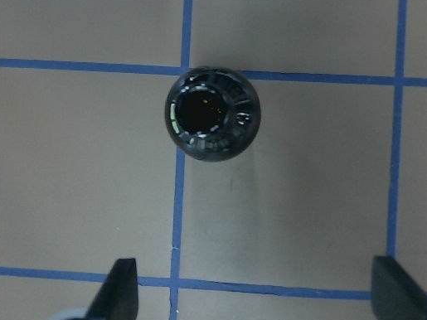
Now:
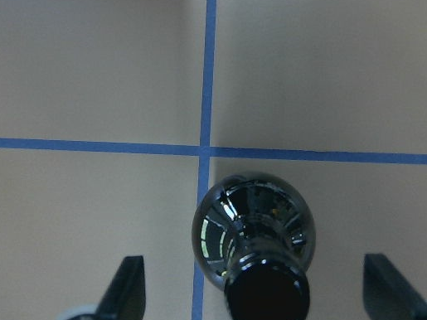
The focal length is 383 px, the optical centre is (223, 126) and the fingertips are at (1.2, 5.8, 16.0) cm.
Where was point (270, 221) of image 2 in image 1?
[222, 94]
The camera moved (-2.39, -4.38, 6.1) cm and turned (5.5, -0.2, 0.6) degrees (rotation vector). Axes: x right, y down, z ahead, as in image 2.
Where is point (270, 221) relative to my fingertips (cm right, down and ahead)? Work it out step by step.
Match in image 1: (222, 94)
Lens distortion: small
With the camera's turn undone = (222, 94) rotated by (-5.5, 0.2, -0.6) degrees = (223, 131)
Disparity in y = 131 - 221 = -90 px
Pixels from centre = 131 - 126 = 5 px
Depth = (focal length * move down - pixels from centre * move ahead) / disparity = (383 * (-4.38) - 5 * 6.1) / (-90) = (-1677.54 - 30.5) / (-90) = -1708.04 / (-90) = 19.0 cm
Right of the camera = (x - centre x) * depth / focal length = (270 - 223) * 19.0 / 383 = 2.3 cm
Down from the camera = (y - centre y) * depth / focal length = (221 - 126) * 19.0 / 383 = 4.7 cm
Offset = (right, down, depth) - fingertips = (2.3, 4.7, 19.0) - (1.2, 5.8, 16.0) = (1.1, -1.1, 3.0) cm
Between the fingers? no
